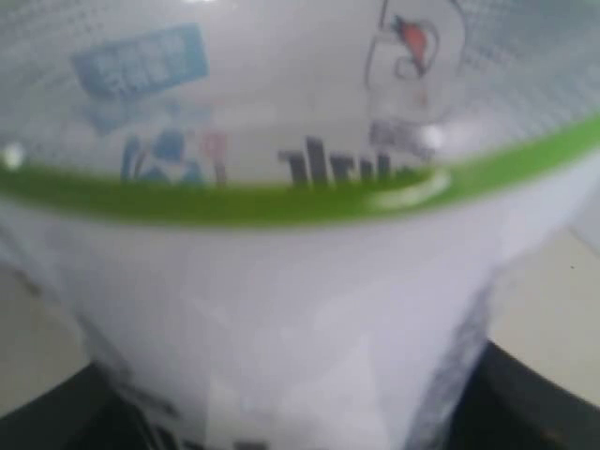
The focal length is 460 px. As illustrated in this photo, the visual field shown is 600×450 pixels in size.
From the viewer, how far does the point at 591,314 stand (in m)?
0.257

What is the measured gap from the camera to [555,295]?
25.9 cm

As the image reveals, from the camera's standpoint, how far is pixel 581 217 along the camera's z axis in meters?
0.305

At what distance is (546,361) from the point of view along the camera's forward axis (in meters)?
0.226

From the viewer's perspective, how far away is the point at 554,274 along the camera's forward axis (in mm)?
271

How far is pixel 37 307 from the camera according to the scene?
0.568 feet

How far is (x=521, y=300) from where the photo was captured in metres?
0.249

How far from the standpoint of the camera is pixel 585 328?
0.249 meters
